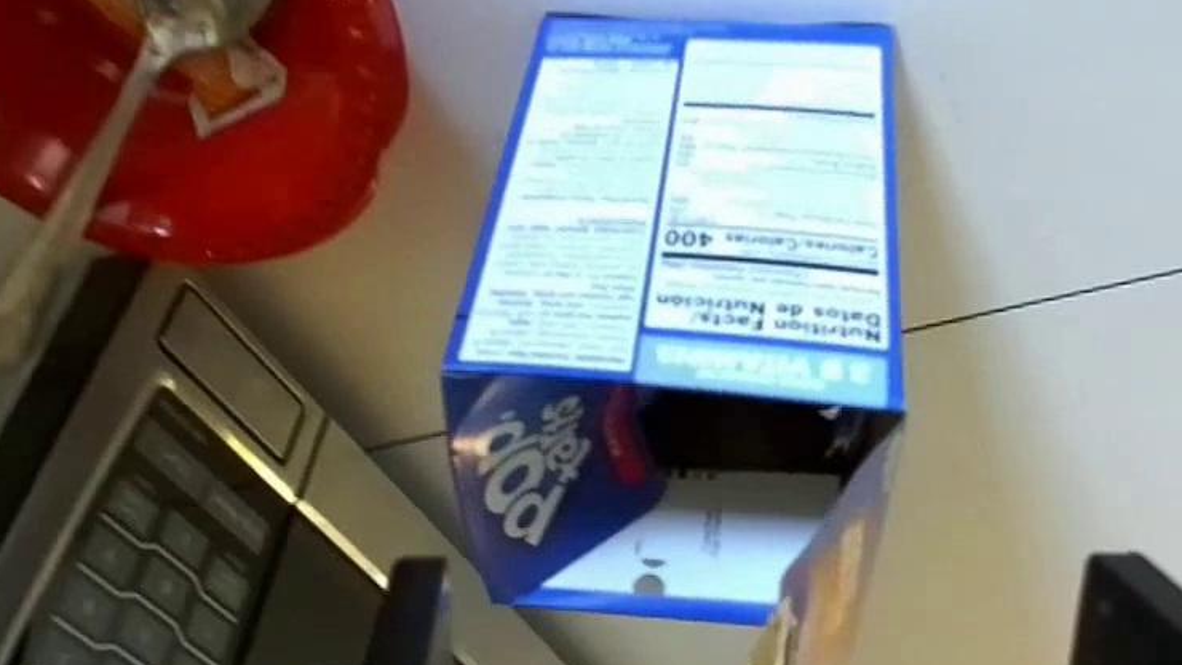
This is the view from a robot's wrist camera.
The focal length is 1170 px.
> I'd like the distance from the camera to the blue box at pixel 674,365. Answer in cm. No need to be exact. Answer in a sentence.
The distance between the lens and the blue box at pixel 674,365 is 24 cm.
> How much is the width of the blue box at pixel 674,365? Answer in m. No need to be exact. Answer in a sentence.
A grasp on the blue box at pixel 674,365 requires a jaw opening of about 0.09 m.
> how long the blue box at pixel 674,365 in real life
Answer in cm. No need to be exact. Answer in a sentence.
From one end to the other, the blue box at pixel 674,365 is roughly 16 cm.
